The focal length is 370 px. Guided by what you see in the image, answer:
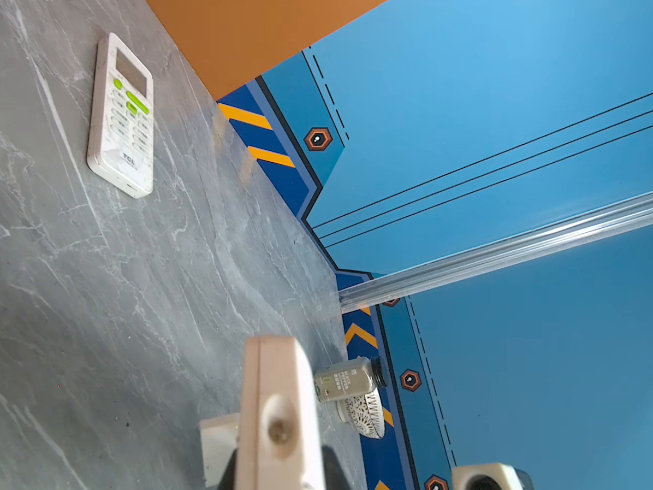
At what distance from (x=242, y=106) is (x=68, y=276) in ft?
1.29

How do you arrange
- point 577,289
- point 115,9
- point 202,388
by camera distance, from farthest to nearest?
point 577,289
point 115,9
point 202,388

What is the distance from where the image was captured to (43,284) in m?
0.20

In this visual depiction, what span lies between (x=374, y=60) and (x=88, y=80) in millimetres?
373

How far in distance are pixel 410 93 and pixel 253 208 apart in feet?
0.94

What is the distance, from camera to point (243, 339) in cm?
40.0

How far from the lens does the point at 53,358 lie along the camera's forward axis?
19.3 centimetres

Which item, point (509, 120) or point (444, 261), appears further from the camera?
point (444, 261)

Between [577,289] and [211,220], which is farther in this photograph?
[577,289]

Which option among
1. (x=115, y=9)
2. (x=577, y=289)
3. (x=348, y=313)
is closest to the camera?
(x=115, y=9)

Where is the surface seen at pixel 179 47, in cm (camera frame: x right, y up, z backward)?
(-19.5, 24.1, -46.8)

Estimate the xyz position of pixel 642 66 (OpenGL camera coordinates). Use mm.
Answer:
(457, 243, -607)

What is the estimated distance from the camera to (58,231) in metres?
0.22

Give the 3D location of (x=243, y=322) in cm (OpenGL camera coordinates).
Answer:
(-9.9, -8.4, -41.6)

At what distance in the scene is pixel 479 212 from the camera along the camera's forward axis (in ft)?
2.65

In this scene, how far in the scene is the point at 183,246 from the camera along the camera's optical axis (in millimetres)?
347

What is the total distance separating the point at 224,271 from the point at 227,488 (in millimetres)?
355

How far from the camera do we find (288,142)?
1.992 feet

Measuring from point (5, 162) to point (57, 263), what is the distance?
0.207 ft

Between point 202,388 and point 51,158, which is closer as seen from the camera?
point 51,158

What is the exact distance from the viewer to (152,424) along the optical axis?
9.68 inches

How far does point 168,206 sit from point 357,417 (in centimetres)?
43.9

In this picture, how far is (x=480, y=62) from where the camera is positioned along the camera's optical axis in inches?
22.07
